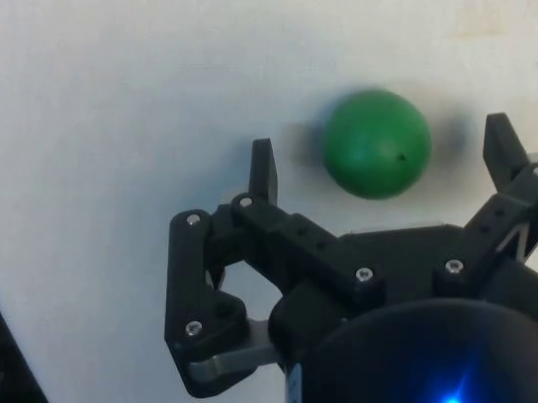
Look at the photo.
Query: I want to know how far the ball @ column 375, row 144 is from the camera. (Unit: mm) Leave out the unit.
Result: 225
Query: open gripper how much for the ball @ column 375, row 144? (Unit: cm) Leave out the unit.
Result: 4.3
